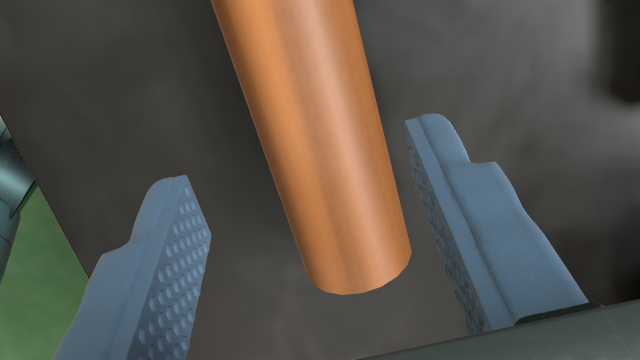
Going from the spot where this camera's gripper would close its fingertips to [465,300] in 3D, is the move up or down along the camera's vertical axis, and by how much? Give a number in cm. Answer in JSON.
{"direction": "down", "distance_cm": 2.0}

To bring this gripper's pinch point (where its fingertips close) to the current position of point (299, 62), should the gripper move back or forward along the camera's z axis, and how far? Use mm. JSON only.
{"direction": "forward", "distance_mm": 75}

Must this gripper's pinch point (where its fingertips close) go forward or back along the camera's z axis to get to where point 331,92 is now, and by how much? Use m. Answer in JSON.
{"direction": "forward", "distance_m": 0.083}

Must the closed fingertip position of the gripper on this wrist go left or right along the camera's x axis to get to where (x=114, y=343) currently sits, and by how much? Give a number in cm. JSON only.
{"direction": "left", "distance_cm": 3.0}

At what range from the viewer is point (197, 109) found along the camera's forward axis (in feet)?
0.964

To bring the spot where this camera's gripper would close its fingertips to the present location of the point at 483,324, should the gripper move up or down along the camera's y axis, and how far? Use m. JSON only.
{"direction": "down", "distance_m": 0.021}

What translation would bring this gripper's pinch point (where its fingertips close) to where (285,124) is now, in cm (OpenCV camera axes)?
(-1.0, -2.3, 8.9)

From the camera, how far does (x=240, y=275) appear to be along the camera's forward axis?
0.345 meters

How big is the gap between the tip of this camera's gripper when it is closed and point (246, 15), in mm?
95

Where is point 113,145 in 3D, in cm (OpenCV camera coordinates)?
(-10.5, -1.8, 30.1)

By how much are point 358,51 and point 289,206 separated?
7.8 cm

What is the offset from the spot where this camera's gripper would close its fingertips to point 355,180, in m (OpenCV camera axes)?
(0.020, 0.000, 0.103)

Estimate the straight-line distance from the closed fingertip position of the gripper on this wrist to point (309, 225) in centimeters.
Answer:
11.8

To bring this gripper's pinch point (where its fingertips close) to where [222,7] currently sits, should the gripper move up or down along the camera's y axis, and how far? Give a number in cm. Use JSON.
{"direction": "up", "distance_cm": 6.6}

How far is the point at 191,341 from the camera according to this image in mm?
368

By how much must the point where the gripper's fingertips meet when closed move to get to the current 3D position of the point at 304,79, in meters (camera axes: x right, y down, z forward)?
(-0.002, -0.039, 0.078)

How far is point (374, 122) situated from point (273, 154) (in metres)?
0.046

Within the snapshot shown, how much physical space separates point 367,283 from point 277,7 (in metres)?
0.135

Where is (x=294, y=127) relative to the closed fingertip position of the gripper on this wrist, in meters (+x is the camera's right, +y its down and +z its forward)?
(-0.006, -0.021, 0.089)

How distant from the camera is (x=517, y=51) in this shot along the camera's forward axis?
0.287 meters
